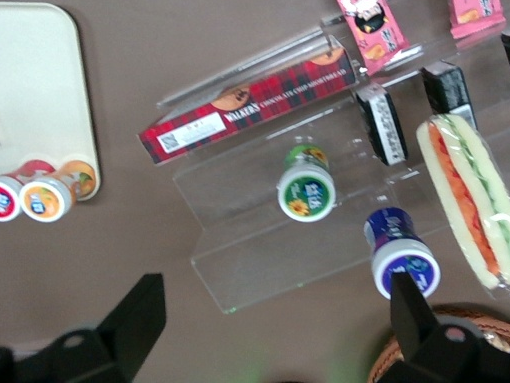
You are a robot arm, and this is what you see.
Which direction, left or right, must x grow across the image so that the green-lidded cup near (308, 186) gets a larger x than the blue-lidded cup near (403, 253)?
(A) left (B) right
A
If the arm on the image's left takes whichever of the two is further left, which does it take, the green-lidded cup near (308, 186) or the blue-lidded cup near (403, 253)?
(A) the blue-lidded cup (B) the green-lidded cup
B
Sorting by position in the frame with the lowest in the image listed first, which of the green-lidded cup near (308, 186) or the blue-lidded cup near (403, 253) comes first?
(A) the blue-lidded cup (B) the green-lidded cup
A
